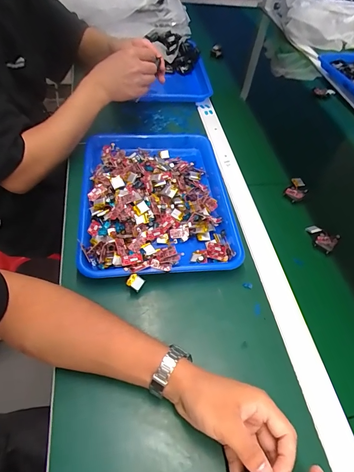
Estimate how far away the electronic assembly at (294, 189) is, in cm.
61.5
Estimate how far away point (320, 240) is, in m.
0.546
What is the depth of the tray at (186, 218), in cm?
56.9
